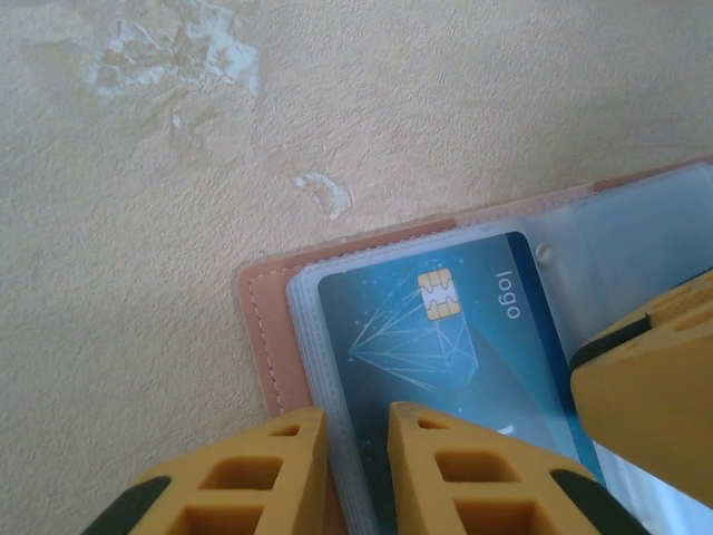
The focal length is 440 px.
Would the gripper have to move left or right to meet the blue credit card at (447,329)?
I'm going with right.
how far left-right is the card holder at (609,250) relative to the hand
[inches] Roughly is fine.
Probably 3 inches right.
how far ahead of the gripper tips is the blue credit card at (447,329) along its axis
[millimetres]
About 15 millimetres, forward only.
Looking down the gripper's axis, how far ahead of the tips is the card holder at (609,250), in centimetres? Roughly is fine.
4 centimetres ahead.
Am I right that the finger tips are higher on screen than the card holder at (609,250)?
No.
